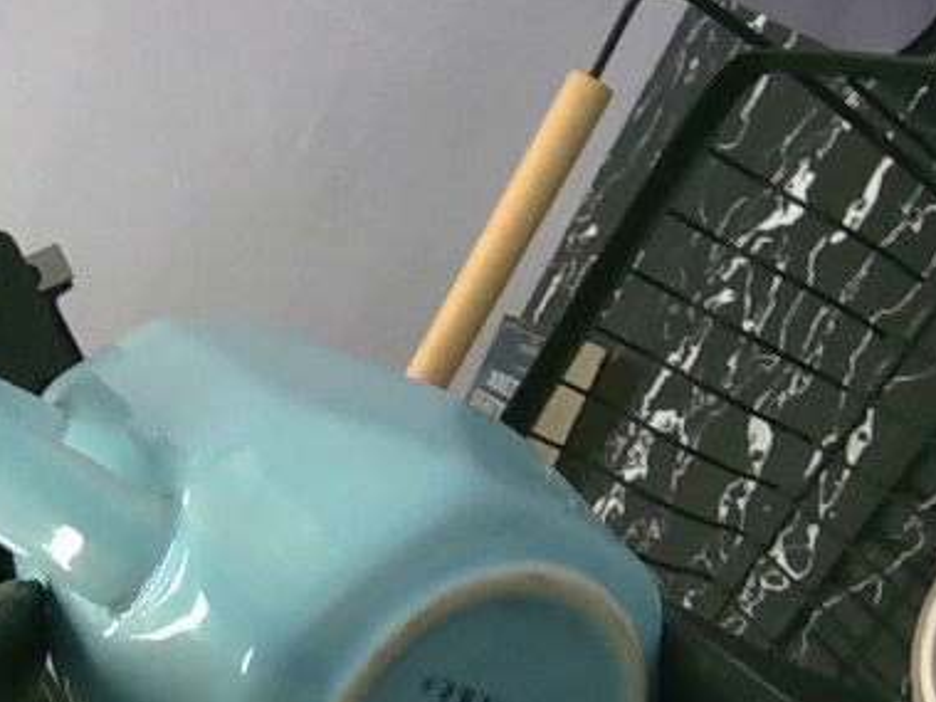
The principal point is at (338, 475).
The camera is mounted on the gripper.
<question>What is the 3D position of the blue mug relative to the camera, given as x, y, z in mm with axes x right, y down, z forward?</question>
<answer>(3, 20, 97)</answer>
